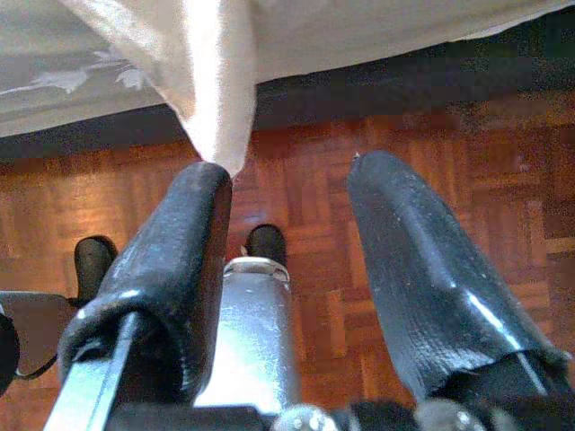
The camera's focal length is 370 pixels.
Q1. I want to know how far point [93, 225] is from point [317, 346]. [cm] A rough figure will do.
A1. 47 cm.

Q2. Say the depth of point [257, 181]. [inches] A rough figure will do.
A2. 26 in.

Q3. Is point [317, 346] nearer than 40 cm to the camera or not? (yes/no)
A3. No.

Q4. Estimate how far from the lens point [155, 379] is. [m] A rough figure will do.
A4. 0.06 m.

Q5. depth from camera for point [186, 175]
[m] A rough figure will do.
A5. 0.08 m.

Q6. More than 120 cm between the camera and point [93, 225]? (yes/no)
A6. No.

